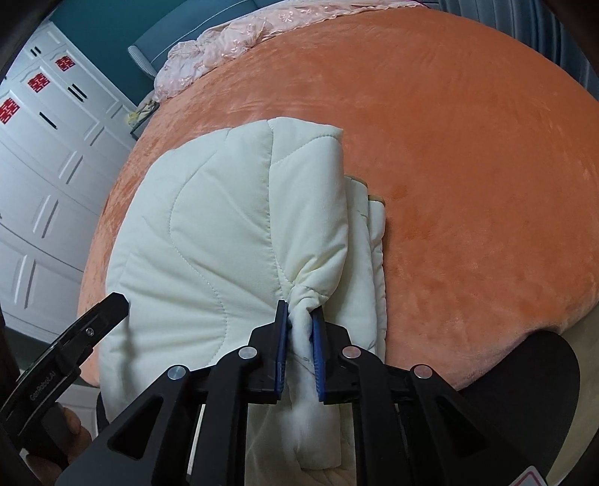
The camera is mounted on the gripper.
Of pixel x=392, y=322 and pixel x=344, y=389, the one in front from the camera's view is pixel x=344, y=389.
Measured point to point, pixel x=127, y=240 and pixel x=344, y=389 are 0.189 m apart.
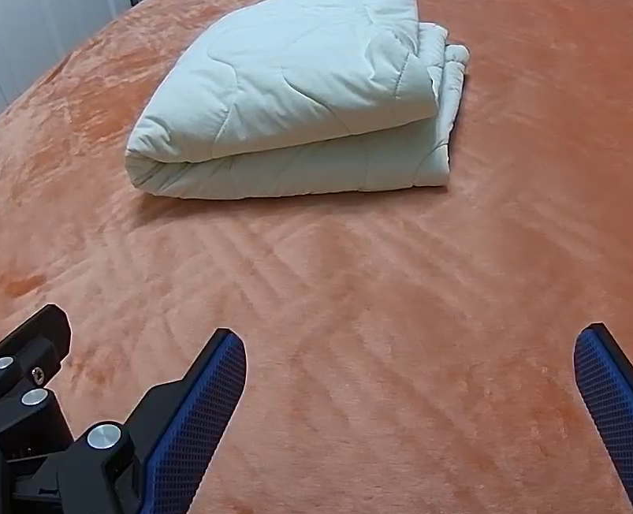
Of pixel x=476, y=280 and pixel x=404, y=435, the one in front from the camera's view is pixel x=404, y=435.
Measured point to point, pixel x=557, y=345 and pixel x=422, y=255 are 0.109 m apart.
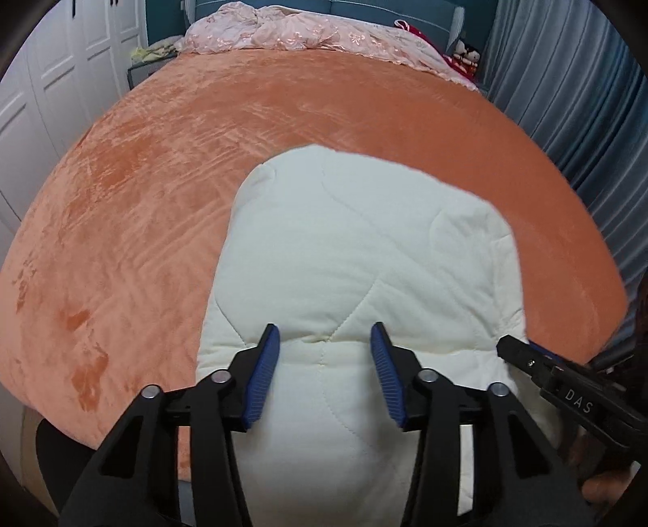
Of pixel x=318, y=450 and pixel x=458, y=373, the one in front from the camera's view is pixel x=318, y=450.
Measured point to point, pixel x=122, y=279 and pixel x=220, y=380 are 0.237 m apart.
